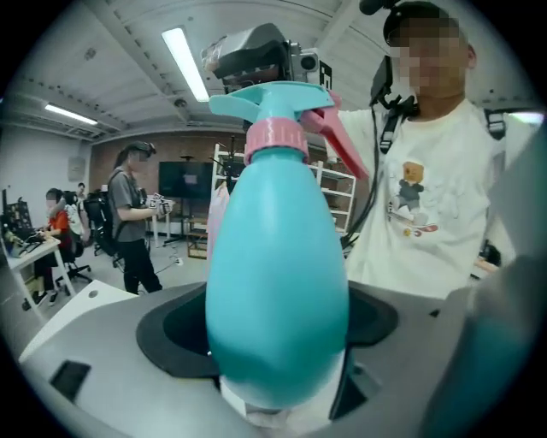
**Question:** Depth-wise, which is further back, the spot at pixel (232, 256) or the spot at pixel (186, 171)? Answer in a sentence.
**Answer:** Of the spot at pixel (232, 256) and the spot at pixel (186, 171), the one sitting further away is the spot at pixel (186, 171).

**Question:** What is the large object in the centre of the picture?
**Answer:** The object in the centre is a turquoise spray bottle with a pink collar and trigger.

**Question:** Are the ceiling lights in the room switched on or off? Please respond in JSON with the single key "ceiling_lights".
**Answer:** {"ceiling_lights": "on"}

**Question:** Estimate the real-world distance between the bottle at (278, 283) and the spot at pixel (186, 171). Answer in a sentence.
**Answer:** The segment joining the bottle at (278, 283) and the spot at pixel (186, 171) has a length of 3.27 metres.

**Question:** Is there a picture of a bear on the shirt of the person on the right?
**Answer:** Yes, the shirt of the person on the right bears a picture of a bear.

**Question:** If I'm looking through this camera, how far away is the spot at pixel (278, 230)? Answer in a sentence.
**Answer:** In this image, the depth of the spot at pixel (278, 230) is roughly 0.06 metres.

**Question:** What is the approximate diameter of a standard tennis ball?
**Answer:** A standard tennis ball is approximately 6.7 centimetres in diameter.

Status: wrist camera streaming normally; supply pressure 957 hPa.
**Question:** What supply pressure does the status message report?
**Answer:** The status message reports a supply pressure of 957 hPa.

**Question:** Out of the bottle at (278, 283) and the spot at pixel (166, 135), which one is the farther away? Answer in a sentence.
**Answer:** From the camera's viewpoint, the farther of the bottle at (278, 283) and the spot at pixel (166, 135) is the spot at pixel (166, 135).

